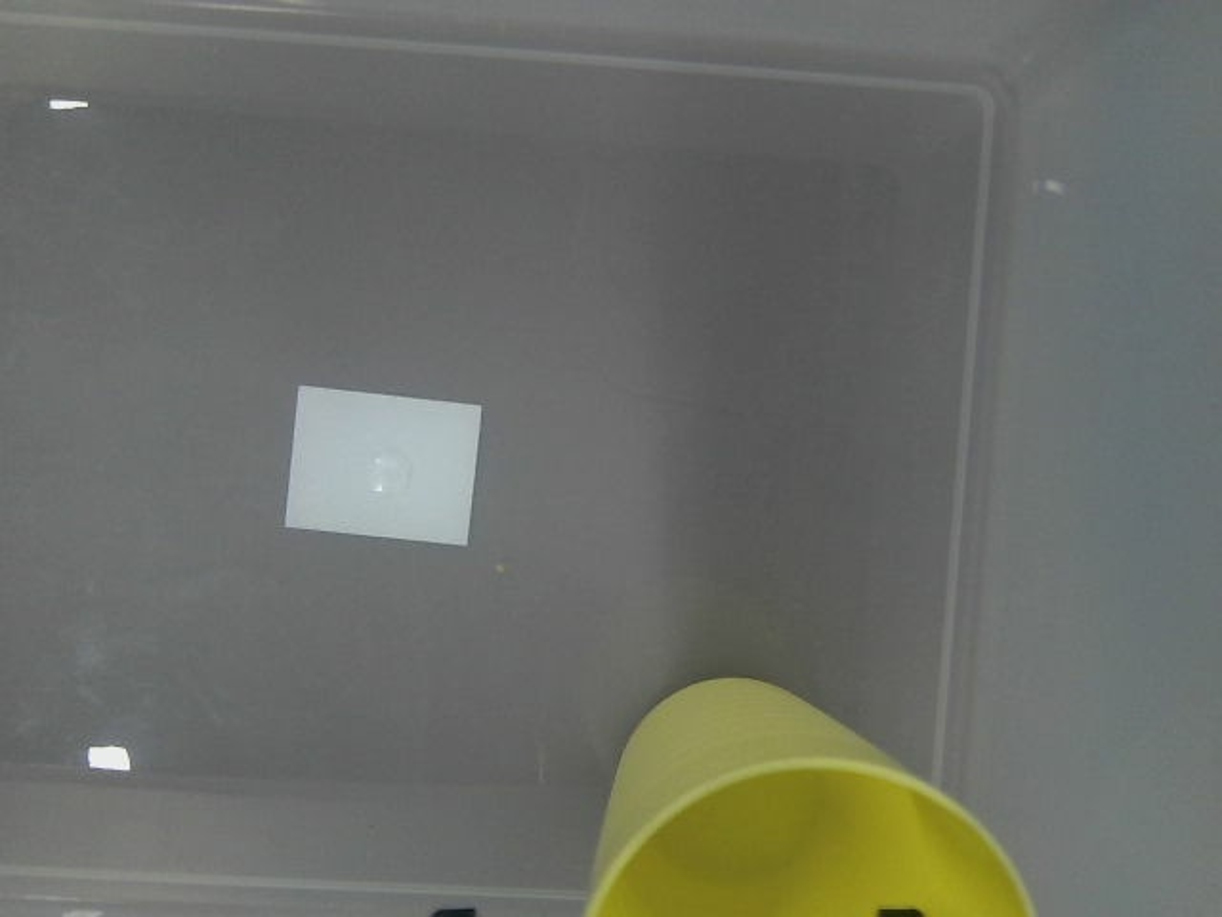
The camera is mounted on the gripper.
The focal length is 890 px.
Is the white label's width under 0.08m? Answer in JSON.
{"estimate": true}
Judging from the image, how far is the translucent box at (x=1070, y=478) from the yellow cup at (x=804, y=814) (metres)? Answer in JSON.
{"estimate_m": 0.108}
